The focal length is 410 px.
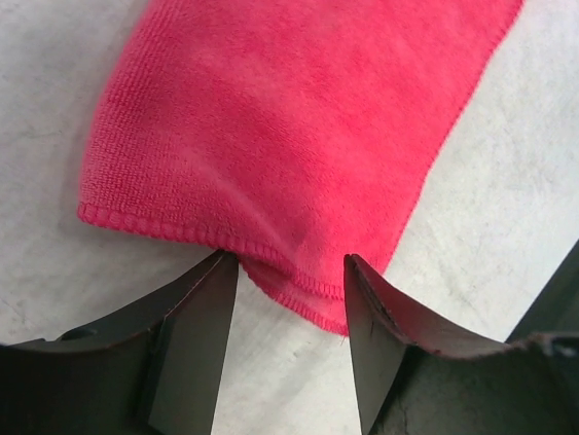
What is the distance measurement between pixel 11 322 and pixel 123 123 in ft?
0.237

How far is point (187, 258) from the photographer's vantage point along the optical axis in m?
0.153

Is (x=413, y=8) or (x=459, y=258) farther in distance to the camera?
(x=459, y=258)

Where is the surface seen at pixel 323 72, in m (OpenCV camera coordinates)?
(0.013, -0.054, 0.150)

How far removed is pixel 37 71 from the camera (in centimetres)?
11.2

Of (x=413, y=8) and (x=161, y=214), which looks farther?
(x=413, y=8)

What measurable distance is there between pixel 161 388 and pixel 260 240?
7.8 centimetres

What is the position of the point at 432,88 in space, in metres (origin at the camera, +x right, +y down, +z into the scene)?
(0.066, -0.059, 0.182)

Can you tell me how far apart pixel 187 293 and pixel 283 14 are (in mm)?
97

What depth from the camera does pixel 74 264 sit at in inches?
5.22

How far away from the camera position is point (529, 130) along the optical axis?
24.5 centimetres

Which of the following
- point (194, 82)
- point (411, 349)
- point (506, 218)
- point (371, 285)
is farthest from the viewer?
point (506, 218)

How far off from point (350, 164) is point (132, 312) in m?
0.108

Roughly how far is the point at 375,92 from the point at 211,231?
0.089m

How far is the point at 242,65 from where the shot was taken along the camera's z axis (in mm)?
133

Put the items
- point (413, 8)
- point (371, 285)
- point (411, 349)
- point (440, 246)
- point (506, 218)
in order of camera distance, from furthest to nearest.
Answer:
point (506, 218) → point (440, 246) → point (413, 8) → point (371, 285) → point (411, 349)

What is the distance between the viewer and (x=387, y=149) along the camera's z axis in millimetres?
178

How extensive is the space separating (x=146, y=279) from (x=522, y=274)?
0.275 meters

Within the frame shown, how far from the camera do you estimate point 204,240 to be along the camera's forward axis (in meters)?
0.137

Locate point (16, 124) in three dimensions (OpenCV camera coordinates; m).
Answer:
(-0.076, -0.026, 0.113)

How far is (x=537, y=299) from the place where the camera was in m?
0.326

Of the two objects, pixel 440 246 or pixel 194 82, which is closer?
pixel 194 82

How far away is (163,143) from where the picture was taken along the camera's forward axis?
12.6 cm
